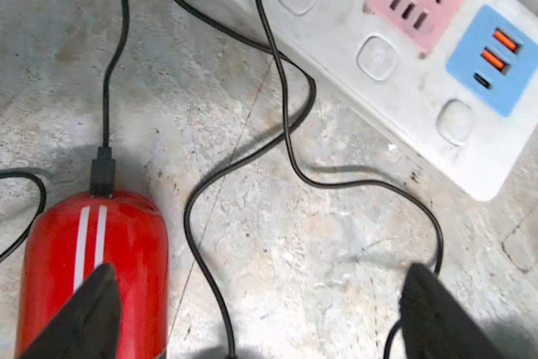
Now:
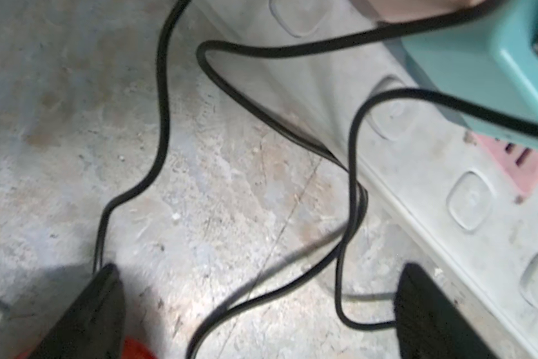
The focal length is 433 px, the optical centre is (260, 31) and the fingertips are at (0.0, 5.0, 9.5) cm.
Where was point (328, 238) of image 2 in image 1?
[288, 120]
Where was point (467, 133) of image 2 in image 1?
[364, 5]
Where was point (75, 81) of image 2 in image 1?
[86, 15]
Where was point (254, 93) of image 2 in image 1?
[213, 13]
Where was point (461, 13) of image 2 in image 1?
out of view
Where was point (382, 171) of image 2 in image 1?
[296, 38]
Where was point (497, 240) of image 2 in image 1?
[407, 88]
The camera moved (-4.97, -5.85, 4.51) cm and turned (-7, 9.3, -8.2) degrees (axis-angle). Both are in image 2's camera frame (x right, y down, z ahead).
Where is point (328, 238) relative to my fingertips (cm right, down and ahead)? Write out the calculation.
In image 1: (288, 120)
Lens distortion: small
With the camera's turn undone = (288, 120) rotated by (7, -9.3, 8.2) degrees = (209, 64)
Parallax in y = 64 − 238 = -174 px
Pixels from centre = 64 − 31 = 33 px
Depth = (focal length × move down − pixels from centre × move ahead) ÷ parallax = (433 × (-5.85) − 33 × 4.51) ÷ (-174) = (-2533.05 − 148.83) ÷ (-174) = -2681.88 ÷ (-174) = 15.4 cm
Right of the camera ≈ 2.4 cm
Down from the camera ≈ 6.9 cm
From the fingertips = (right, down, depth) − fingertips = (2.4, 6.9, 15.4) − (0.0, 5.0, 9.5) = (2.4, 1.9, 5.9) cm
Between the fingers? no
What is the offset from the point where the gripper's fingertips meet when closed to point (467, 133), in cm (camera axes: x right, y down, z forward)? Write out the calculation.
In image 1: (364, 5)
Lens distortion: small
With the camera's turn undone = (364, 5) rotated by (7, -9.3, 8.2) degrees = (299, -37)
Parallax in y = -37 − 133 = -170 px
Pixels from centre = -37 − 31 = -68 px
Depth = (focal length × move down − pixels from centre × move ahead) ÷ parallax = (433 × (-5.85) − (-68) × 4.51) ÷ (-170) = (-2533.05 − (-306.68)) ÷ (-170) = -2226.37 ÷ (-170) = 13.1 cm
Right of the camera ≈ 6.3 cm
Down from the camera ≈ 2.9 cm
From the fingertips = (right, down, depth) − fingertips = (6.3, 2.9, 13.1) − (0.0, 5.0, 9.5) = (6.3, -2.1, 3.6) cm
Between the fingers? no
